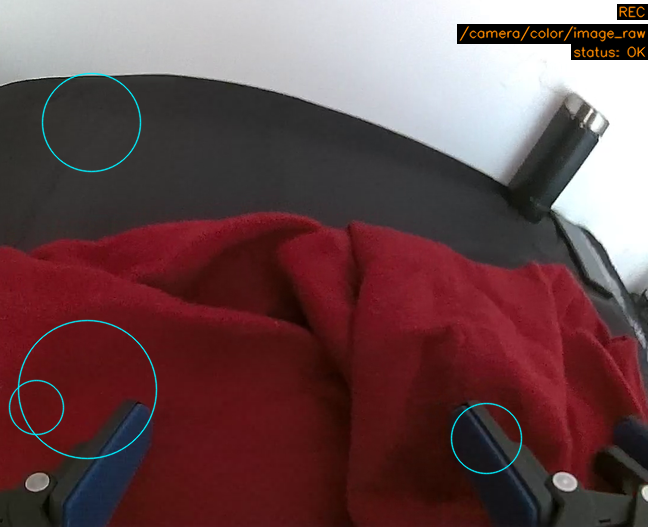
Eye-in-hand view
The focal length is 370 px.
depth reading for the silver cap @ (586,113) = 35.8cm
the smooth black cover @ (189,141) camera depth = 27.2cm
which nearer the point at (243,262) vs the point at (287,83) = The point at (243,262)
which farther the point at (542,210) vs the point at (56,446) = The point at (542,210)
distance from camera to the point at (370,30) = 32.5cm
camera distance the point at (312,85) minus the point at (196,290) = 20.9cm
